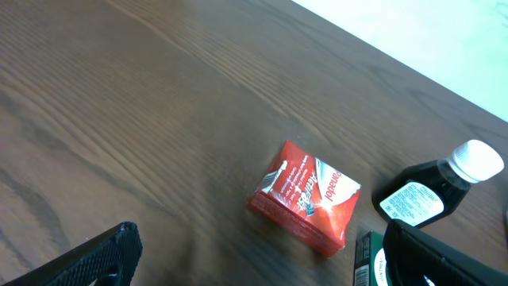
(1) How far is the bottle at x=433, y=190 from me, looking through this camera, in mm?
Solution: 221 millimetres
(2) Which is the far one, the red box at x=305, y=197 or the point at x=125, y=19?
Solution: the point at x=125, y=19
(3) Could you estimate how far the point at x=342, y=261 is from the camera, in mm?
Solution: 228 millimetres
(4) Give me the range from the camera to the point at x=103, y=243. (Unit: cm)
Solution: 7.4 centimetres
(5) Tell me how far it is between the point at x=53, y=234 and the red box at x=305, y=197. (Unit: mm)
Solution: 190 millimetres
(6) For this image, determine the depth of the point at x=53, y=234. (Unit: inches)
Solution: 7.1 inches
